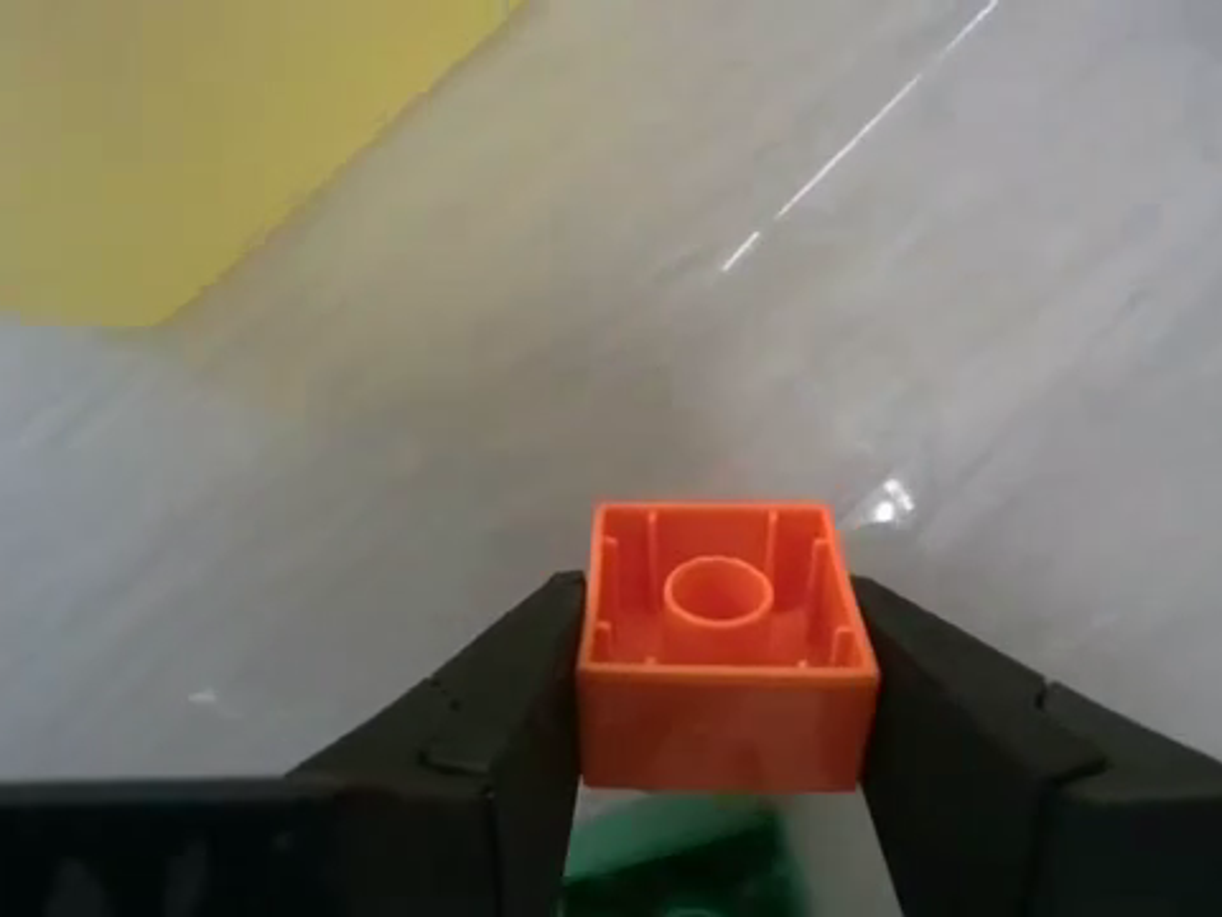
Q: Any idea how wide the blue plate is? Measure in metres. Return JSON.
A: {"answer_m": null}
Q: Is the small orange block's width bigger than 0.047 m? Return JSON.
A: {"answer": false}
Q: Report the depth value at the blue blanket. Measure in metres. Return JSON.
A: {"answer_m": null}
